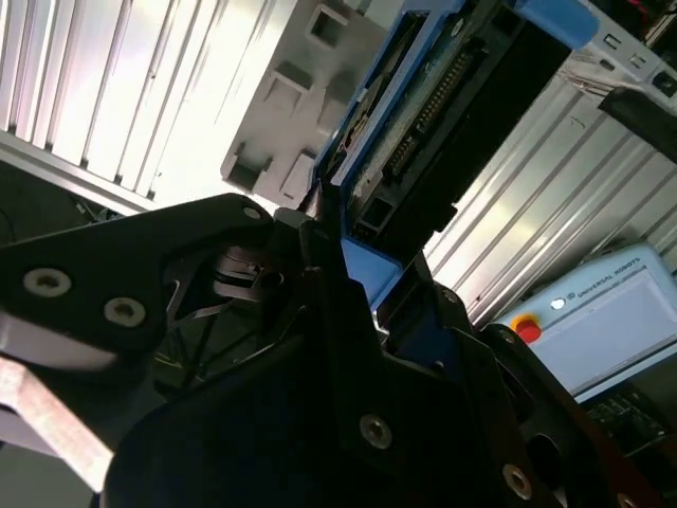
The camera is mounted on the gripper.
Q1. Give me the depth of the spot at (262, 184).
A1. approximately 48.0 cm

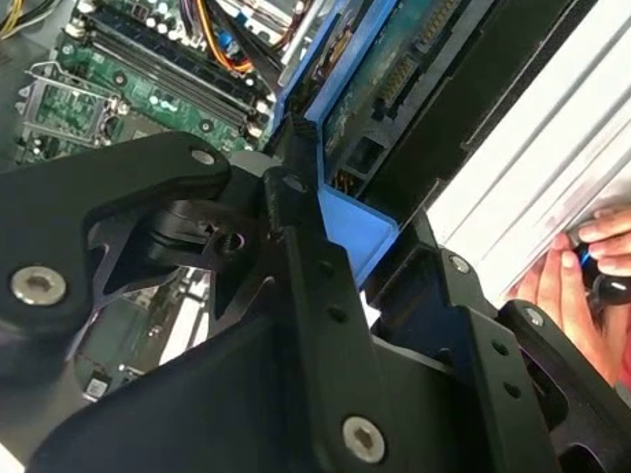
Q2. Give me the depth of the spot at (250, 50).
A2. approximately 34.5 cm

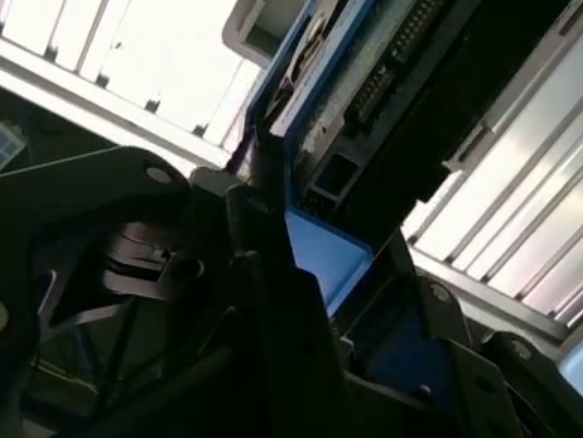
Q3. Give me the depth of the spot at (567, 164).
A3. approximately 47.2 cm

